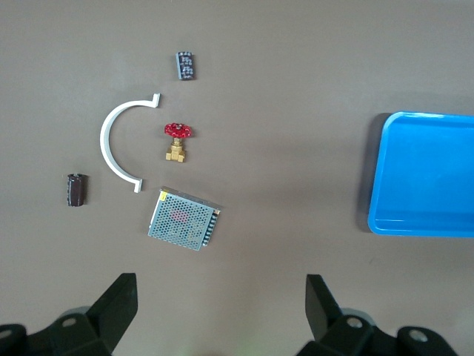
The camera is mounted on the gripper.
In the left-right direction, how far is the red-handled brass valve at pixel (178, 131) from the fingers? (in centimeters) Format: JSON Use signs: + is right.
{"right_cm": -10.4}
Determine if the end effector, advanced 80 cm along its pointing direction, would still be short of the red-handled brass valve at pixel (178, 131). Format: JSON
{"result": false}
